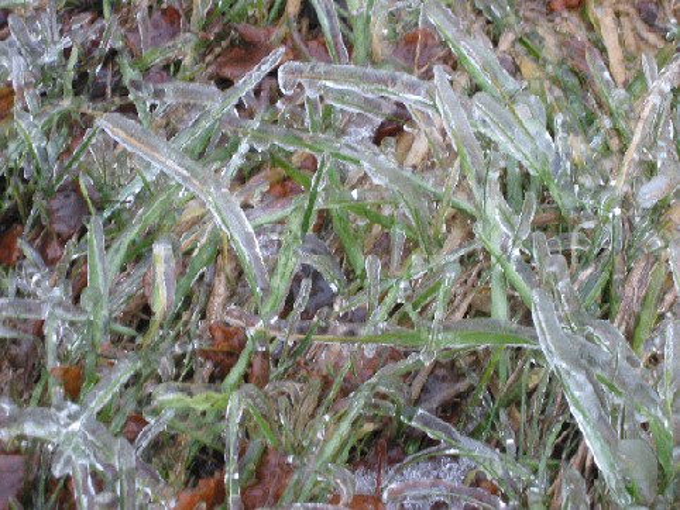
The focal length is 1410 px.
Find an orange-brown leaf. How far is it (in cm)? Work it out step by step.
Pixel: (223, 347)
Edges: (215, 375), (229, 326)
Span in pixels = sqrt((229 - 215)^2 + (375 - 326)^2) = 51 px
Actual span: about 1.7 cm
Depth = focal length * actual span / span in pixels = 1410 * 1.7 / 51 = 47.0 cm
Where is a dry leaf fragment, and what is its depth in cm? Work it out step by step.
Pixel: (422, 51)
Edges: (397, 44), (454, 61)
Span in pixels = sqrt((454 - 397)^2 + (61 - 44)^2) = 59 px
Actual span: about 2.3 cm
Depth = focal length * actual span / span in pixels = 1410 * 2.3 / 59 = 55.0 cm
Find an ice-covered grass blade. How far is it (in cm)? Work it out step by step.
Pixel: (201, 189)
Edges: (119, 114), (268, 286)
Span in pixels = sqrt((268 - 119)^2 + (286 - 114)^2) = 228 px
Actual span: about 7.5 cm
Depth = focal length * actual span / span in pixels = 1410 * 7.5 / 228 = 46.4 cm
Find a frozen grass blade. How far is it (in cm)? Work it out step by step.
Pixel: (359, 159)
Edges: (230, 120), (428, 213)
Span in pixels = sqrt((428 - 230)^2 + (213 - 120)^2) = 219 px
Actual span: about 7.5 cm
Depth = focal length * actual span / span in pixels = 1410 * 7.5 / 219 = 48.3 cm
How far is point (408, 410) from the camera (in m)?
0.451
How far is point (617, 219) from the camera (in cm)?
47.5
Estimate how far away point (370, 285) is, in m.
0.467
